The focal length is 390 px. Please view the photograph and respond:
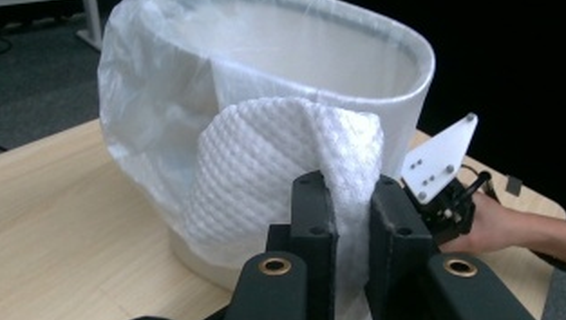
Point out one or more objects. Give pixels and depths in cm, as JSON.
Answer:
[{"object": "towel", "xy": [275, 178], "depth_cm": 13.2}, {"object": "bin", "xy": [286, 60], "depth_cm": 39.5}]

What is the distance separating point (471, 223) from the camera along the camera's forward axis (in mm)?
366

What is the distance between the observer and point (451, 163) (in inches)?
12.91

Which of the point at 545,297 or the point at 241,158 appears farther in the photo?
the point at 545,297

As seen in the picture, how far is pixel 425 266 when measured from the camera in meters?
0.07

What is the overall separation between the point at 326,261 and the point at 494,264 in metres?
0.47

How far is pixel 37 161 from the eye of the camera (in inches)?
19.23

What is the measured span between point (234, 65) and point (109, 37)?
0.342 feet

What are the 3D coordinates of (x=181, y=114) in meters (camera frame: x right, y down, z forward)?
(-0.066, -0.030, 0.265)

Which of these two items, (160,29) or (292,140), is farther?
(160,29)

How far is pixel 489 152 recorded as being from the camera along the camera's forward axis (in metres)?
1.47

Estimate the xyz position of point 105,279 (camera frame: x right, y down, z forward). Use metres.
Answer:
(-0.169, 0.114, 0.380)

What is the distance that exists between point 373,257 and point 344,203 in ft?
0.05

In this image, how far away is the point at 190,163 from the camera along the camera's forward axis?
10.99 inches

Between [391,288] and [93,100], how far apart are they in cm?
193.8

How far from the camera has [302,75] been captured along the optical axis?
396 millimetres

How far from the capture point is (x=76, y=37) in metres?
2.21

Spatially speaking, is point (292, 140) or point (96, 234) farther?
point (96, 234)
